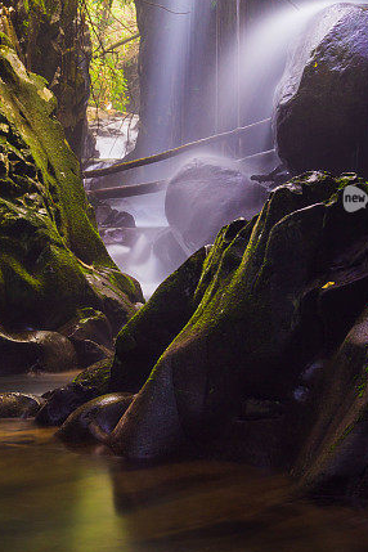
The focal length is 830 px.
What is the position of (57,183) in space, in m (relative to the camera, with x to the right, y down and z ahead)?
(-1.48, -1.08, 9.66)

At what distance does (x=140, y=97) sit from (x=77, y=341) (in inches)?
598

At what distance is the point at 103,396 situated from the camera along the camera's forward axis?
17.6 ft

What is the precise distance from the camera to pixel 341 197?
15.3 ft

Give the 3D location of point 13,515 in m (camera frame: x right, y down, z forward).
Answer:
(-0.73, 1.02, 3.70)

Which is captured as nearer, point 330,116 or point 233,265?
point 233,265

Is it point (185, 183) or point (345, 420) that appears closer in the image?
point (345, 420)

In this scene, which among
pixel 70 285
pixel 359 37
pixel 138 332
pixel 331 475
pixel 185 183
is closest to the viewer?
pixel 331 475

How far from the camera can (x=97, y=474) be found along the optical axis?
4.36m

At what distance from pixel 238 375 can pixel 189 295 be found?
1071 mm

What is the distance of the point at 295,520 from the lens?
11.4ft

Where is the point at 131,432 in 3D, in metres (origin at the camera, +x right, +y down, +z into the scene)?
(-0.29, 0.87, 4.75)

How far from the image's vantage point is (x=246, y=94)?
19.6 meters

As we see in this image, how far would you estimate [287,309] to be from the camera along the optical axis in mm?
4466

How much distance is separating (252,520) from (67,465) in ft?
4.52

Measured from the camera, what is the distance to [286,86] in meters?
12.5

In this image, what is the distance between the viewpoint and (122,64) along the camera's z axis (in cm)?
2636

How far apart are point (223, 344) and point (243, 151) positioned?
14366mm

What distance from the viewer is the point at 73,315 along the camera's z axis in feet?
28.5

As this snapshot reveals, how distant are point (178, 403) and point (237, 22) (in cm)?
1703

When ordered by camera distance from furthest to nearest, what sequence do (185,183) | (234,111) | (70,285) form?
1. (234,111)
2. (185,183)
3. (70,285)

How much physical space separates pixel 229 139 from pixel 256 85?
1.53 meters

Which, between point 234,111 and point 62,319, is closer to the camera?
point 62,319
